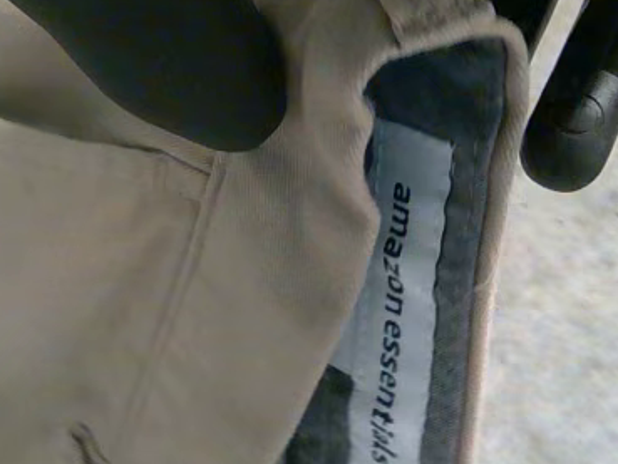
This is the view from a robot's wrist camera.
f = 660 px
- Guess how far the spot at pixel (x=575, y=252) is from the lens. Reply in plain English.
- The depth is 69.0 cm.
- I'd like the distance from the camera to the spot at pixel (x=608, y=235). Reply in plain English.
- About 67.7 cm from the camera.
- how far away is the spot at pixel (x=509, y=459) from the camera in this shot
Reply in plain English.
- 71.2 cm.
